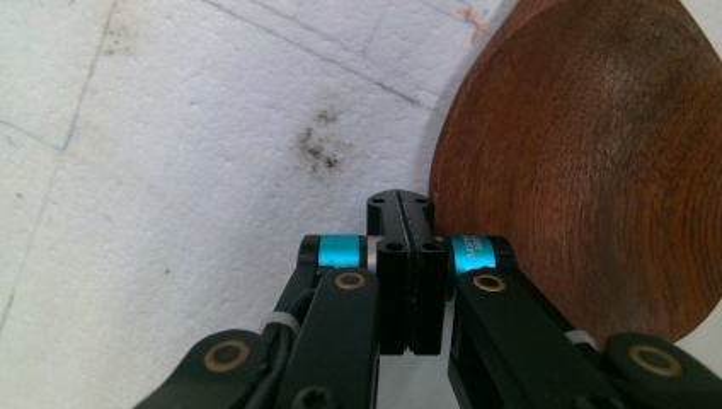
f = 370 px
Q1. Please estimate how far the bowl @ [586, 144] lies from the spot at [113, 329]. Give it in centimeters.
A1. 15.3 centimetres.

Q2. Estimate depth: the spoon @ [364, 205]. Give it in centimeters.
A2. Not in frame.

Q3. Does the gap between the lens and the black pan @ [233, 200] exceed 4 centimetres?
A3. Not found.

